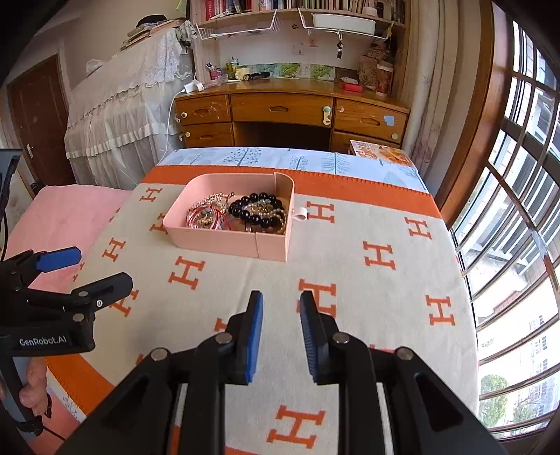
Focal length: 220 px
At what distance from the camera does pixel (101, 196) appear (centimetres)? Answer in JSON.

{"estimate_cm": 63.1}

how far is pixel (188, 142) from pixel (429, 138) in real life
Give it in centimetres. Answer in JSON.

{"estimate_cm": 126.4}

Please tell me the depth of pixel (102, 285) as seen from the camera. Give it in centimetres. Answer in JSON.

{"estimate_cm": 10.3}

